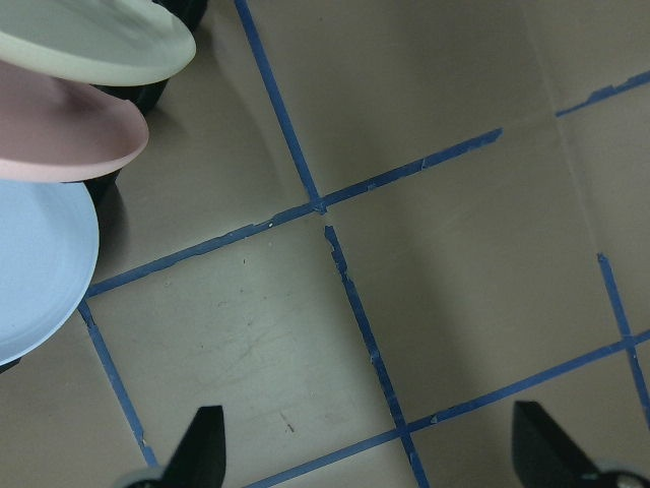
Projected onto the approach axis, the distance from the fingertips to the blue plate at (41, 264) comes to 26.5 centimeters.
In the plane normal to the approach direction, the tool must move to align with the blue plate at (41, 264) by 27.1 centimeters to the left and 1.2 centimeters up.
